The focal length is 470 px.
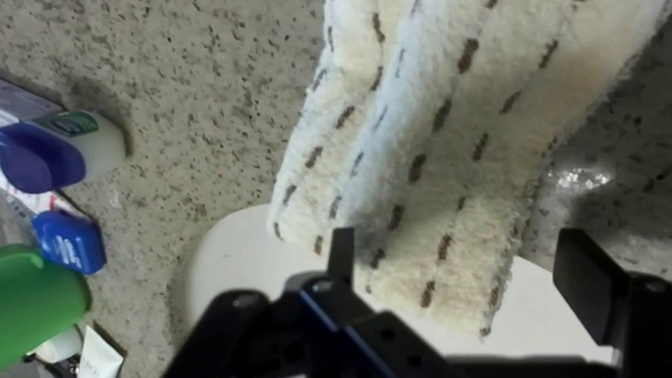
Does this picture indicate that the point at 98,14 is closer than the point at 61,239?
Yes

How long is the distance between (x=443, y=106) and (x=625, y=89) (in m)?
0.06

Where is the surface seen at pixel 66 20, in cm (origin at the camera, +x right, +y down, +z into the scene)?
(-16.4, -10.3, 30.2)

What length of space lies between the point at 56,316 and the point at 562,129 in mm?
426

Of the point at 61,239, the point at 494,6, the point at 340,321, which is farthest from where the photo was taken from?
the point at 61,239

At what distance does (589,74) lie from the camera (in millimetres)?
124

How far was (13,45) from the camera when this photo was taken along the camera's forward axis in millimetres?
347

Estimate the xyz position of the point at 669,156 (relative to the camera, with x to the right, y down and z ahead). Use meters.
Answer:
(0.107, -0.011, 0.145)

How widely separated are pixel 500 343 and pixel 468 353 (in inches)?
0.71

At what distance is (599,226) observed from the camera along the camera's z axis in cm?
16.5

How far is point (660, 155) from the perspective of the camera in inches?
5.78

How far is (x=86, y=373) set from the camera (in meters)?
0.45

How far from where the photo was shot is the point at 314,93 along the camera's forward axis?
0.589ft

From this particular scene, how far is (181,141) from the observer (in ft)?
0.93

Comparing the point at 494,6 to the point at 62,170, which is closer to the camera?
the point at 494,6

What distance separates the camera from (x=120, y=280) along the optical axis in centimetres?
39.1

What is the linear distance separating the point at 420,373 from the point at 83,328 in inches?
18.80
